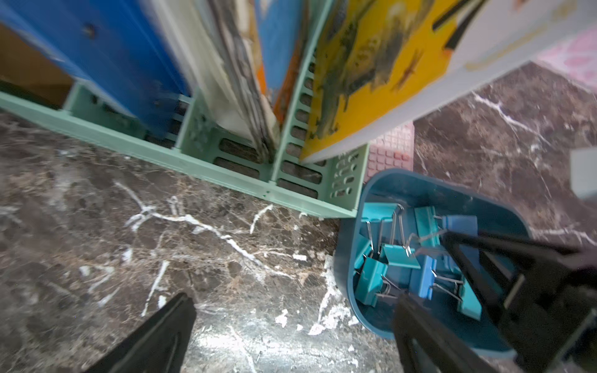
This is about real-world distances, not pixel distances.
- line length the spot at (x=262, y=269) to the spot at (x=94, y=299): 6.8 inches.
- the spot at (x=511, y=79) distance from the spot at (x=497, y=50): 18.5 inches.
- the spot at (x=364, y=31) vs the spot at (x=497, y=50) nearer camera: The spot at (x=497, y=50).
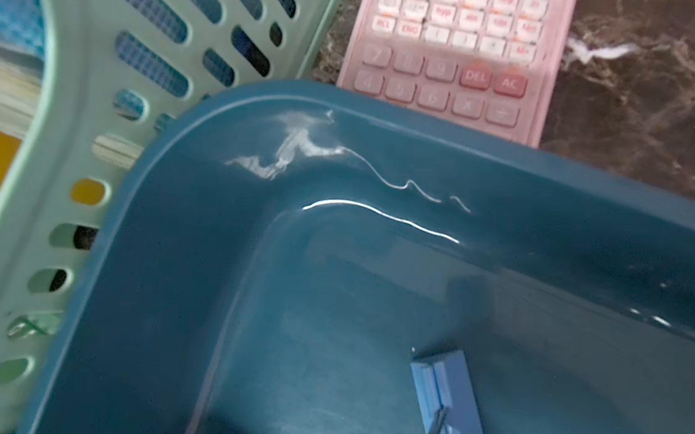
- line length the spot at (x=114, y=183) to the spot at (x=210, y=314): 2.4 inches.
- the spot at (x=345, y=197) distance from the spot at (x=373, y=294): 1.5 inches.
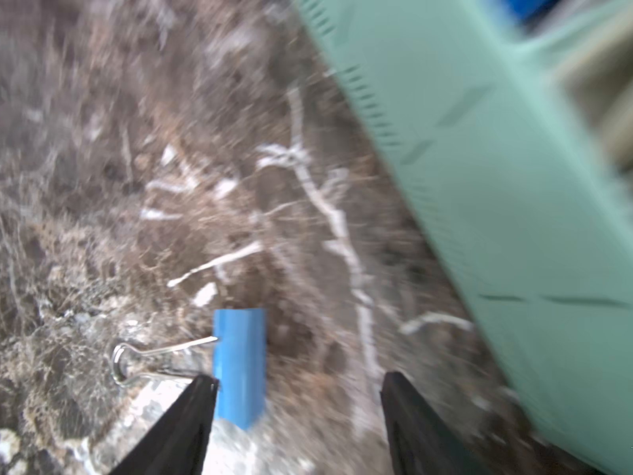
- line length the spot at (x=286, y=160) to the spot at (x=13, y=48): 7.3 inches.
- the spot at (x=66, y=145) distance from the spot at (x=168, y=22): 3.9 inches.
